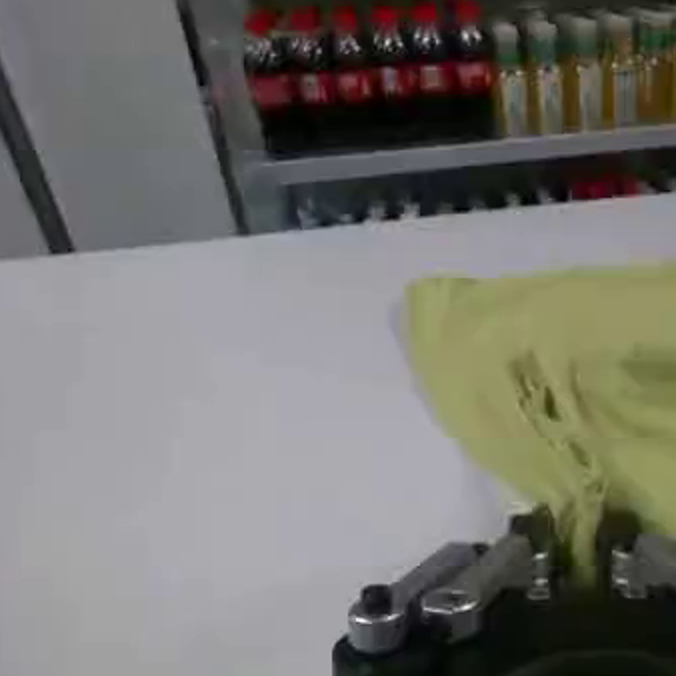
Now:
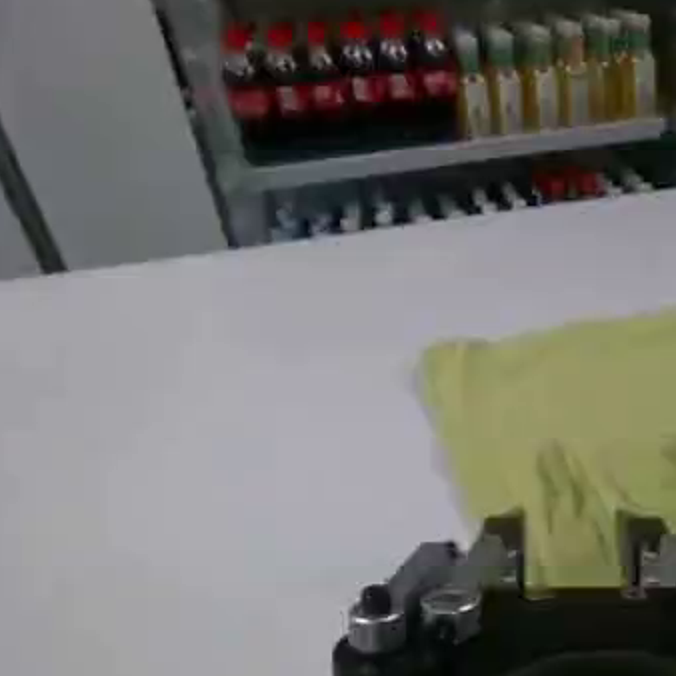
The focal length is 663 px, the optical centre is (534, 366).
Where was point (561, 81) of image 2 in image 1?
[605, 77]
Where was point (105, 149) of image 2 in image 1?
[125, 141]
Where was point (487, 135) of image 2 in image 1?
[523, 134]
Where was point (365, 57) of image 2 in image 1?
[395, 45]
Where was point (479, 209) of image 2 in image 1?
[511, 213]
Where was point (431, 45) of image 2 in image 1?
[466, 34]
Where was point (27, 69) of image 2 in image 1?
[49, 56]
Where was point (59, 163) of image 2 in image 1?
[78, 154]
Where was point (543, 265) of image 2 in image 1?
[597, 265]
